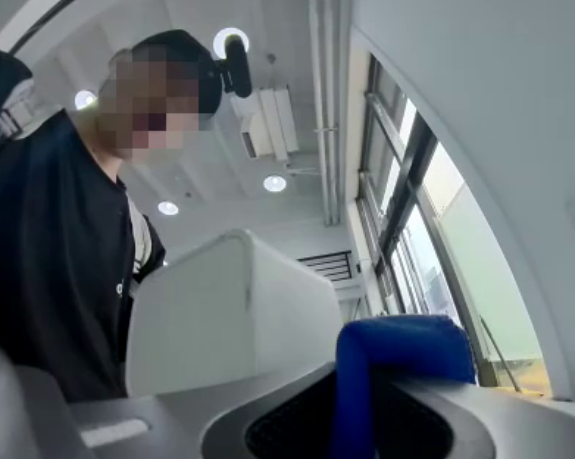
1. Checking: how far is pixel (356, 181) from pixel (302, 156)?
(a) 1.4 metres (b) 2.4 metres (c) 4.3 metres
(a) 1.4 metres
2. Pixel (302, 156) is how far from the camera?
(a) 5.1 metres (b) 2.8 metres
(a) 5.1 metres
3. Calculate the distance from pixel (278, 68) to pixel (441, 214).
(a) 3.6 metres (b) 1.9 metres
(a) 3.6 metres
